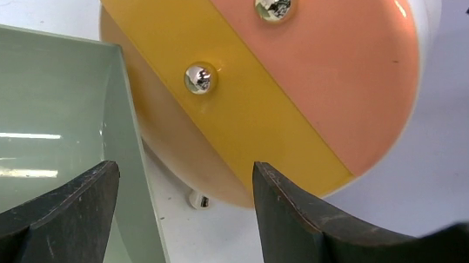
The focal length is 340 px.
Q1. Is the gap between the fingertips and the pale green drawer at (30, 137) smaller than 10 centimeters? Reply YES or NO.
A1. NO

